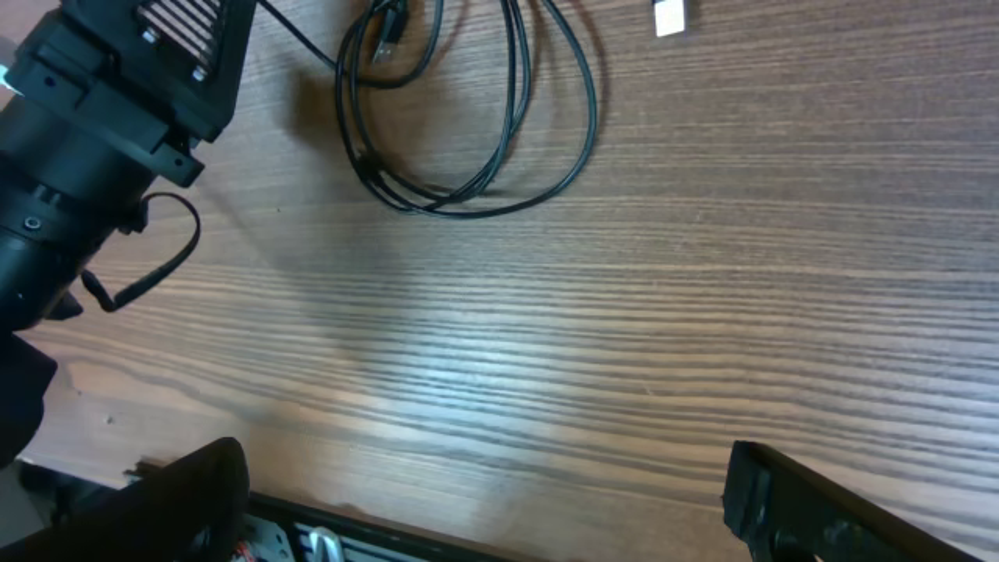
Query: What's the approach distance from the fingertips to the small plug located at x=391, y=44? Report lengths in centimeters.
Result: 22.0 centimeters
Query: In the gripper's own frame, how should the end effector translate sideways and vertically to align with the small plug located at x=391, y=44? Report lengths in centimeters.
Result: 5.6 centimeters left and 7.4 centimeters up
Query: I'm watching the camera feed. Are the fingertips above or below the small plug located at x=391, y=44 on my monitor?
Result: below
